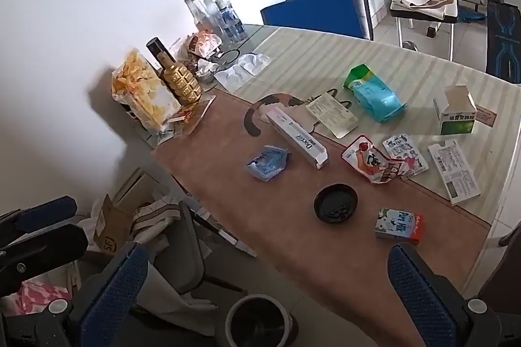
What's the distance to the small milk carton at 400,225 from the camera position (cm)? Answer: 47.9 centimetres.
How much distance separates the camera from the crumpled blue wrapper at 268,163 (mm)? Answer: 698 millimetres.
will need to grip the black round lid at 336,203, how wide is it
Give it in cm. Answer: 9.1 centimetres.
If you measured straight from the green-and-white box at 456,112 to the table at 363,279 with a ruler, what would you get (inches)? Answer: 15.3 inches.
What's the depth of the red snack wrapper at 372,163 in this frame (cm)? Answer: 59.8 centimetres.
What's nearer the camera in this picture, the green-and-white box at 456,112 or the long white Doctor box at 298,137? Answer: The green-and-white box.
